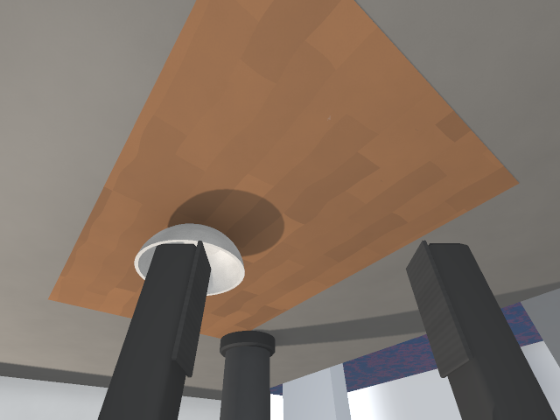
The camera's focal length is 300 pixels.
Can you measure the bowl @ (219, 260) to the surface at (344, 352)?
=> About 15.0 inches
Can you measure the surface at (409, 227) to the surface at (196, 370)?
=> About 21.5 inches
Can you measure the surface at (300, 76) to the surface at (240, 192)?
=> About 4.1 inches
Can you measure the surface at (522, 59) to the surface at (349, 342)?
=> About 18.5 inches
